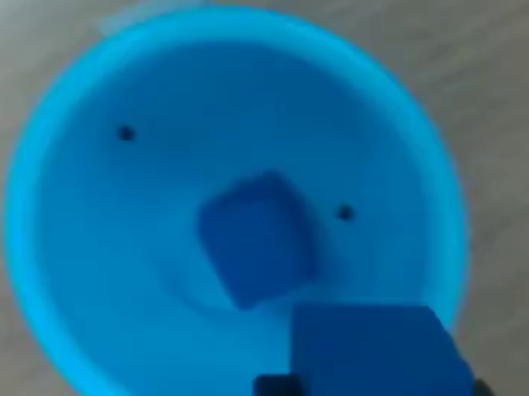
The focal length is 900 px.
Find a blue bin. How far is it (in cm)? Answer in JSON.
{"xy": [200, 101], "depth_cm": 26.0}
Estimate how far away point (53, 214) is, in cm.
21.6
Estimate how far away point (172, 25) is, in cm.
18.9
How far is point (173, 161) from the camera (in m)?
0.265
